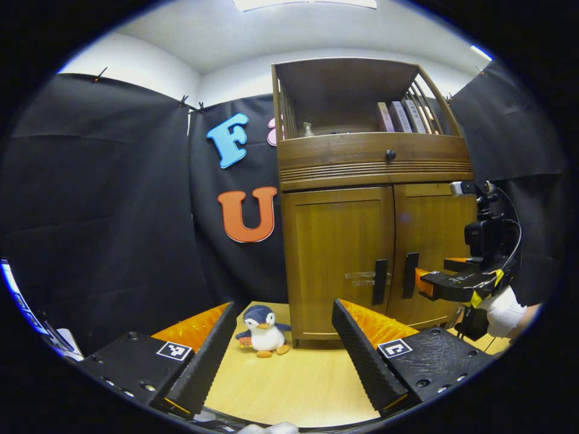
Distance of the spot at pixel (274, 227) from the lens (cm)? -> 91.7 centimeters
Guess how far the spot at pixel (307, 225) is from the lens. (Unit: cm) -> 45.1 centimeters
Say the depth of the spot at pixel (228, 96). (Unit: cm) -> 96.3 centimeters
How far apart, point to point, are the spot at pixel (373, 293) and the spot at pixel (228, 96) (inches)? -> 53.5 inches
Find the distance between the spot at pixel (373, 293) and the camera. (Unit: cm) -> 42.9 centimeters
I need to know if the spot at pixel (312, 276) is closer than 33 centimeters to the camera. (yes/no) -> No
